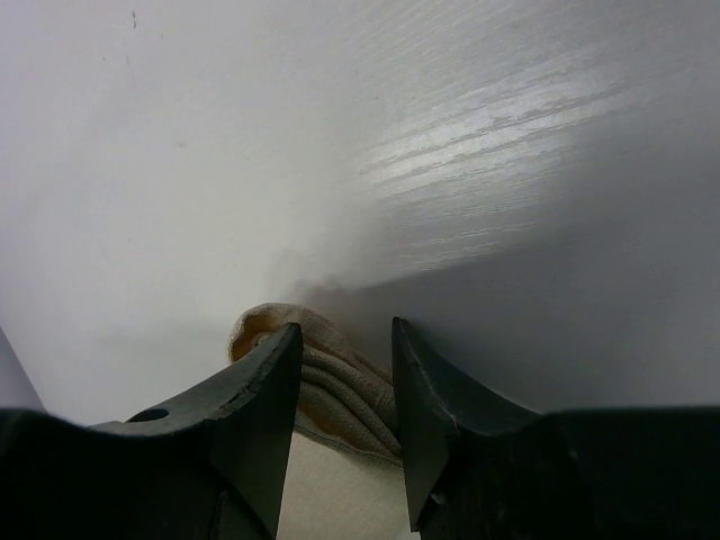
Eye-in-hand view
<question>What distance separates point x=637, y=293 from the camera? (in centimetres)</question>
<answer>I'd say 9.9 cm.</answer>
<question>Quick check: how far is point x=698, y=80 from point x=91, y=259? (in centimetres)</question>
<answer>Just about 31.3 cm.</answer>
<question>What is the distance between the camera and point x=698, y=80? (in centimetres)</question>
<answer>8.0 cm.</answer>
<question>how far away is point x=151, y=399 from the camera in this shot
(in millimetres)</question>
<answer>316 mm from the camera.</answer>
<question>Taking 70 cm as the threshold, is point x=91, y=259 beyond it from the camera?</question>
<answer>No.</answer>
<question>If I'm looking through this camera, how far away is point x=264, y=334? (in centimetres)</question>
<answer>15.3 cm.</answer>
